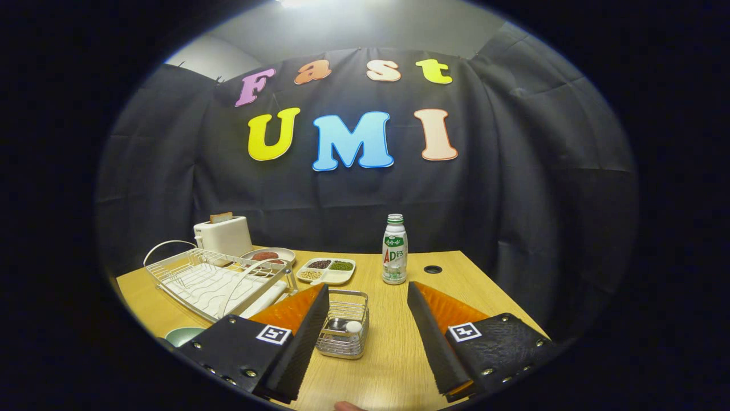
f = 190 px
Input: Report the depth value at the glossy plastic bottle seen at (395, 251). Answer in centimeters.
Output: About 43 cm from the camera.
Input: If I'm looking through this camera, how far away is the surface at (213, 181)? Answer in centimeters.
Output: About 77 cm.
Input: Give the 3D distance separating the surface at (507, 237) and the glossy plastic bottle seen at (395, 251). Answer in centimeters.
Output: I'd say 59 cm.
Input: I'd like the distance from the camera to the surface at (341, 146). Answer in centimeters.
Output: Looks like 77 cm.
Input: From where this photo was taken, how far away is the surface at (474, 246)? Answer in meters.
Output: Roughly 0.77 m from the viewpoint.
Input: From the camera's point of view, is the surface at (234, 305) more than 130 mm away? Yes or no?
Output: Yes.
